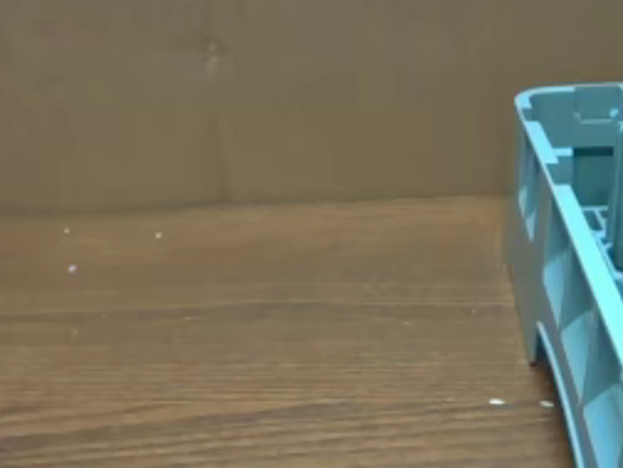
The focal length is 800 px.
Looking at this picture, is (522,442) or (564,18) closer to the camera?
(522,442)

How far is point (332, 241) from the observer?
59.1cm

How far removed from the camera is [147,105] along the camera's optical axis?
632 mm

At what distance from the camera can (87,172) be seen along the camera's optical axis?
663mm

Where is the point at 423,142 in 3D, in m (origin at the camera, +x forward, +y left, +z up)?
(0.625, -0.089, 0.072)

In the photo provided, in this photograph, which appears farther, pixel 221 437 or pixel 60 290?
pixel 60 290

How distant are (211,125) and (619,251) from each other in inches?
12.59

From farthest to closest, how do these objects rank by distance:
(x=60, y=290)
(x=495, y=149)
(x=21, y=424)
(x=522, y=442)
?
(x=495, y=149) > (x=60, y=290) > (x=21, y=424) > (x=522, y=442)

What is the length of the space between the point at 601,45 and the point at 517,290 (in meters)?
0.21

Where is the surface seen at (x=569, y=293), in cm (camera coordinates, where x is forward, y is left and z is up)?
(35.1, -11.5, -2.6)

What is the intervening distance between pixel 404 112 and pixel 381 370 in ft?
0.81

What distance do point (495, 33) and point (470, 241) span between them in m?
0.15

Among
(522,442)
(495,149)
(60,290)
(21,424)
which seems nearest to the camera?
(522,442)

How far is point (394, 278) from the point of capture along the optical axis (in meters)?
0.53

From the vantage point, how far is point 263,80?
615 millimetres

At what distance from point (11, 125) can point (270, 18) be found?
22.8cm

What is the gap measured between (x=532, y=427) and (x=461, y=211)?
254mm

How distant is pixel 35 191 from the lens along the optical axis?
67.5 cm

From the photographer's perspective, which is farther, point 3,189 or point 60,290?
point 3,189

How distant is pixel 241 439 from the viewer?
1.309 feet

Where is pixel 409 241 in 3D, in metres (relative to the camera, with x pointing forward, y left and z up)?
(0.580, -0.072, -0.005)

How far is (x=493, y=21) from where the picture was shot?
1.902 feet

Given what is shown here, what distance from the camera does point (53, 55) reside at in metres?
0.62
